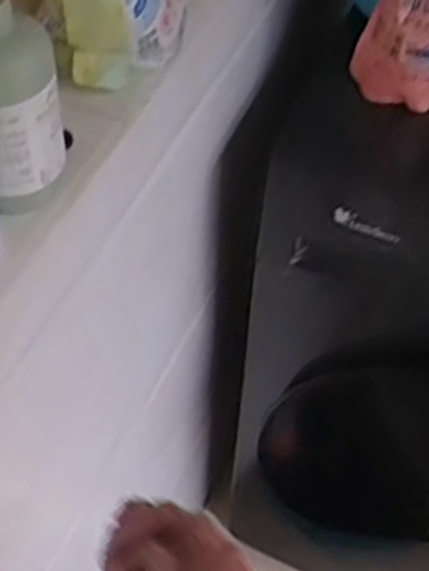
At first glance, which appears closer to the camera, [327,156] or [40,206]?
[40,206]

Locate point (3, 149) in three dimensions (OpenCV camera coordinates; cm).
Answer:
(-13.6, -8.6, 57.1)

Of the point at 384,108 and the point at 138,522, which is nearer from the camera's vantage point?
the point at 138,522

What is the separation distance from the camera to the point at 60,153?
60.9cm

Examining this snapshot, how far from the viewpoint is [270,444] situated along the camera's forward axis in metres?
1.29

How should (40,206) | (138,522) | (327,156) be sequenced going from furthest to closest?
(327,156) > (40,206) > (138,522)

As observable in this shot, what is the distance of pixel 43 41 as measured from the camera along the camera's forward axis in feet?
1.84

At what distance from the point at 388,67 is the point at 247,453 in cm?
54.3

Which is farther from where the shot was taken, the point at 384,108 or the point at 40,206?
the point at 384,108

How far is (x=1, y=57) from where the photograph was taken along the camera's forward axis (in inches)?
21.41

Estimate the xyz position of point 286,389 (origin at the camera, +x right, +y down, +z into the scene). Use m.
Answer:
(0.087, 0.127, 1.065)

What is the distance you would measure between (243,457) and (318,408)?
0.12 metres

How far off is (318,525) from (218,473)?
0.555 ft

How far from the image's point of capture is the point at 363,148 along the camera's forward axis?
86.4 centimetres

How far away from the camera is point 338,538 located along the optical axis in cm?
129.8

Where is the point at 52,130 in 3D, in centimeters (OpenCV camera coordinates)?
(-10.7, -10.0, 58.8)

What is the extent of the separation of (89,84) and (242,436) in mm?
606

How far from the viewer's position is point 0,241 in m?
0.60

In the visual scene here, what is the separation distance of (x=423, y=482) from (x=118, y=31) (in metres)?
0.79

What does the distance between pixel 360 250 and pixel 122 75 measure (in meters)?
0.29

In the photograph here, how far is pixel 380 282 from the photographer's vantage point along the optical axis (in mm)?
888

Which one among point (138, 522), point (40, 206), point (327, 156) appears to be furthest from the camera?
point (327, 156)

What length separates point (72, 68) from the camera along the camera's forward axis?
2.272 ft
